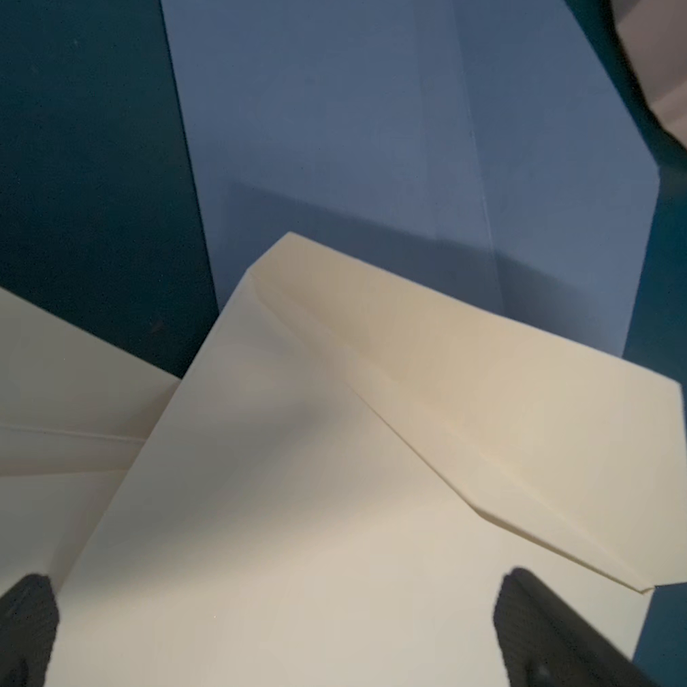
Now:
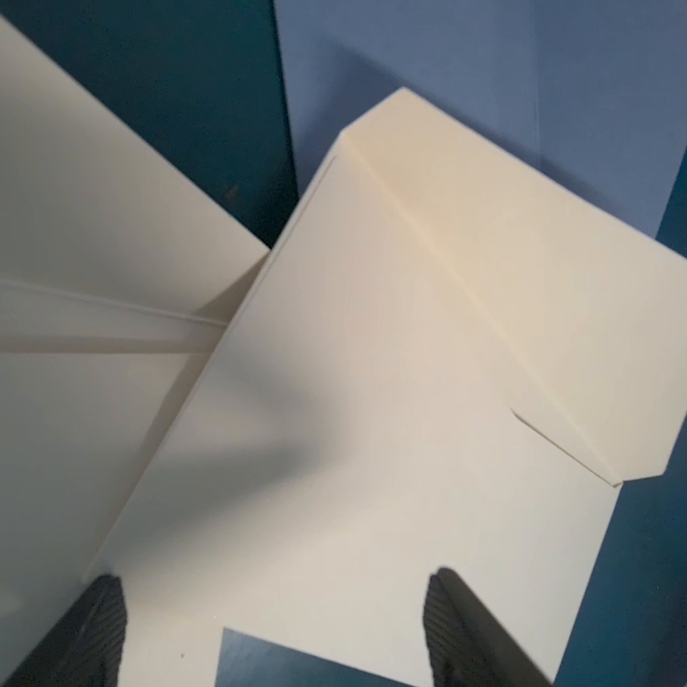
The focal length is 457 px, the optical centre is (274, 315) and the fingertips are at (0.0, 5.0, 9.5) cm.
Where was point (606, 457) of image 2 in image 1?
[626, 563]
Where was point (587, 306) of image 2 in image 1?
[534, 410]
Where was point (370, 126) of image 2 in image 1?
[271, 263]
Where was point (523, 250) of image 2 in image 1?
[452, 357]
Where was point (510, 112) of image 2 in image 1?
[450, 217]
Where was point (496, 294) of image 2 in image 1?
[435, 399]
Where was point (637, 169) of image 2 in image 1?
[598, 263]
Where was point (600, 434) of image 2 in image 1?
[610, 540]
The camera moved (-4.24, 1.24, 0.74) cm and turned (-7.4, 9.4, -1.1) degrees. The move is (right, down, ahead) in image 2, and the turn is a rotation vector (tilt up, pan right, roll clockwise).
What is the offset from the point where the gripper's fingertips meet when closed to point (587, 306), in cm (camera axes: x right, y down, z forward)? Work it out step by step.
In image 1: (534, 410)
Lens distortion: small
Without the rotation = (534, 410) rotated by (7.4, -9.4, 1.1) degrees = (438, 349)
Disparity in x = 438 - 587 = -149 px
Pixels from centre = 438 - 274 = 164 px
Depth = (focal length × move right - pixels from centre × move ahead) / disparity = (457 × (-4.24) - 164 × 0.74) / (-149) = (-1937.68 - 121.36) / (-149) = -2059.04 / (-149) = 13.8 cm
Right of the camera = (x - centre x) × depth / focal length = (587 - 274) × 13.8 / 457 = 9.5 cm
Down from the camera = (y - centre y) × depth / focal length = (306 - 315) × 13.8 / 457 = -0.3 cm
From the fingertips = (right, down, depth) - fingertips = (9.5, -0.3, 13.8) - (0.0, 5.0, 9.5) = (9.5, -5.3, 4.3) cm
Between the fingers? no
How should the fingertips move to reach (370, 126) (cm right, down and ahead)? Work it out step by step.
In image 1: (271, 263)
Lens distortion: small
Without the rotation = (271, 263) rotated by (7.4, -9.4, 1.1) degrees = (196, 200)
Disparity in x = 196 - 370 = -174 px
Pixels from centre = 196 - 274 = -78 px
Depth = (focal length × move right - pixels from centre × move ahead) / disparity = (457 × (-4.24) - (-78) × 0.74) / (-174) = (-1937.68 - (-57.72)) / (-174) = -1879.96 / (-174) = 10.8 cm
Right of the camera ≈ 2.3 cm
Down from the camera ≈ -4.2 cm
From the fingertips = (right, down, depth) - fingertips = (2.3, -4.2, 10.8) - (0.0, 5.0, 9.5) = (2.3, -9.2, 1.3) cm
Between the fingers? no
